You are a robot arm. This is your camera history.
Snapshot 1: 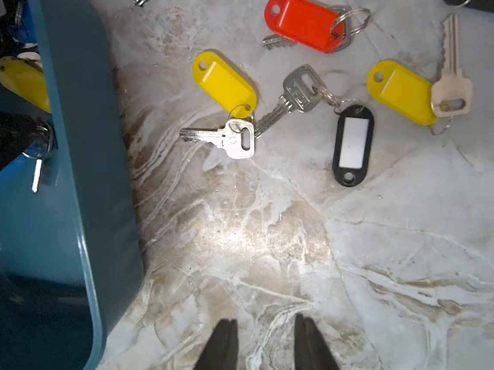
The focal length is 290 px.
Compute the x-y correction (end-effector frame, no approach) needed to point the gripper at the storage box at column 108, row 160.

Left: 3.9 in, up: 0.5 in

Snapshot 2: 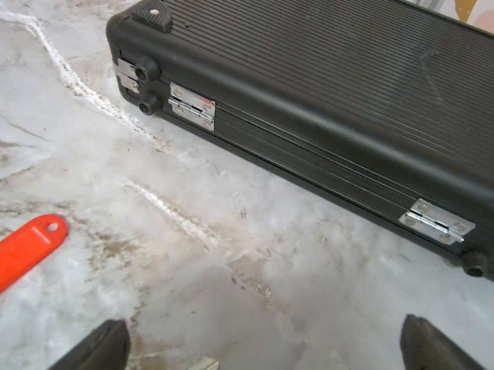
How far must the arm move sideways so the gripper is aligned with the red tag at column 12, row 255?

Left: 5.0 in

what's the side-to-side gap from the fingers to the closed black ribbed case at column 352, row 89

Right: 2.0 in

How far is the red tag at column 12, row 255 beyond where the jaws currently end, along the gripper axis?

About 1.9 in

